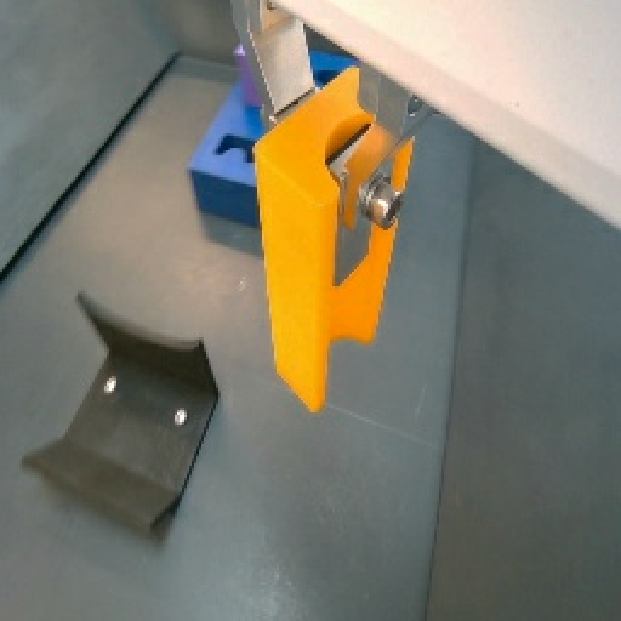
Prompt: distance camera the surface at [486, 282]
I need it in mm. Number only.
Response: 381

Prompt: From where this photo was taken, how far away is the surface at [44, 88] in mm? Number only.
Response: 490

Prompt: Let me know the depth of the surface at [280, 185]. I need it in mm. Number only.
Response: 117

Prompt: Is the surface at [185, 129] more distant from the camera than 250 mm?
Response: yes

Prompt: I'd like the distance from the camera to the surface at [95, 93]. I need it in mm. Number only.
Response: 532

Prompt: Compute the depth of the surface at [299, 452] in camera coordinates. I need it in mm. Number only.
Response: 336

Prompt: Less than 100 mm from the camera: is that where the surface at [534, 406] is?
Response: no

